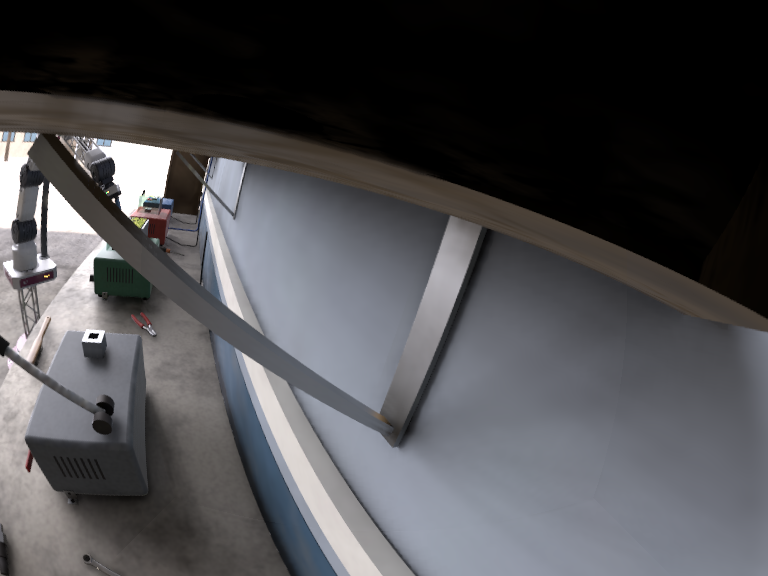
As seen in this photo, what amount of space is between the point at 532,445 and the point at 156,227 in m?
2.09

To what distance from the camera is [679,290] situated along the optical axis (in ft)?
0.06

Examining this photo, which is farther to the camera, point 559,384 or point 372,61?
point 559,384

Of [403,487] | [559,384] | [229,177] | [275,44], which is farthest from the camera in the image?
[229,177]

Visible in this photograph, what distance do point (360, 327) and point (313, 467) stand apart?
14.7 centimetres

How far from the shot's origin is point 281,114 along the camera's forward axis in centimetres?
11.2

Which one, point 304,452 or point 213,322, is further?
point 304,452

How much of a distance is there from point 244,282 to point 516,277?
0.58 meters

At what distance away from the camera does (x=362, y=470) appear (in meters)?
0.23

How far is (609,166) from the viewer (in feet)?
0.17

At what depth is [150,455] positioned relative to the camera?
466 millimetres

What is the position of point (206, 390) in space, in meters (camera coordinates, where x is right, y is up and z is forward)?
(-0.495, -0.286, 0.734)

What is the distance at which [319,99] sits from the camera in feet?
0.26

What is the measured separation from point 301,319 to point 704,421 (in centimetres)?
35.5

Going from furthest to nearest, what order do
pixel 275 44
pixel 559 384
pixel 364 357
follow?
pixel 364 357, pixel 559 384, pixel 275 44

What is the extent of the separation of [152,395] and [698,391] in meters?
0.95

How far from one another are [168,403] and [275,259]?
0.56m

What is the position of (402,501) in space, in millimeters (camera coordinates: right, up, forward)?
(14, -159, 193)

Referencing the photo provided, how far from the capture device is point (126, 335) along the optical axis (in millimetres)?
558

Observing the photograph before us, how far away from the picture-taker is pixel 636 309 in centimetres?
9.6

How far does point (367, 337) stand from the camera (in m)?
0.24

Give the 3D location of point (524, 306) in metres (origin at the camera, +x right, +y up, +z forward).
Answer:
(0.068, -0.009, 0.139)

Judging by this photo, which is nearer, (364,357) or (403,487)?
(403,487)
